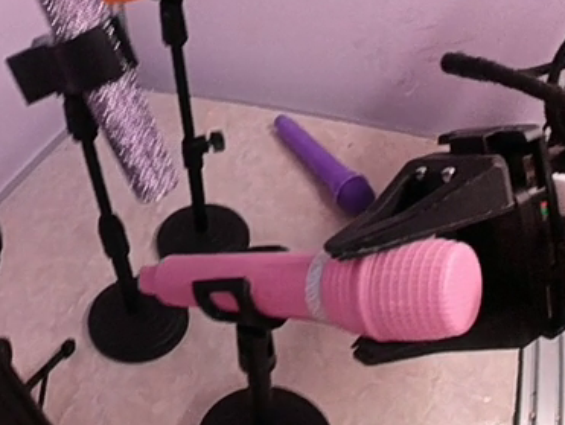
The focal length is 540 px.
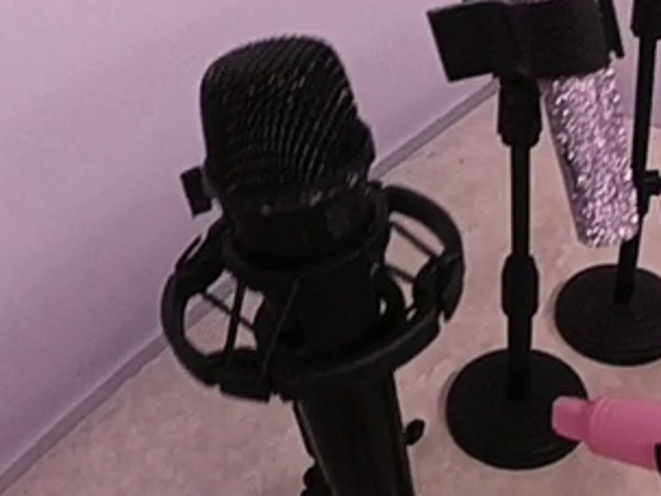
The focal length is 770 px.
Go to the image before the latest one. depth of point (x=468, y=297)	202 millimetres.
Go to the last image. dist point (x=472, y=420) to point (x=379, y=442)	296 millimetres.
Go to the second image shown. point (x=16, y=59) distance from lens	525 millimetres.
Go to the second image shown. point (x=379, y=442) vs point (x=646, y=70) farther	Point (x=646, y=70).
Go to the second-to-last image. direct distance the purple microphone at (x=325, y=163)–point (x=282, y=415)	357 millimetres.
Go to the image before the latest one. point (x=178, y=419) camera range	475 millimetres.
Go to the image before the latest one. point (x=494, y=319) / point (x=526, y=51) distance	674 millimetres.
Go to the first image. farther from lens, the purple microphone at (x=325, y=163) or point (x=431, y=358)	The purple microphone at (x=325, y=163).
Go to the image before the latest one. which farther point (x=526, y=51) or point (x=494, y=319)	Point (x=526, y=51).
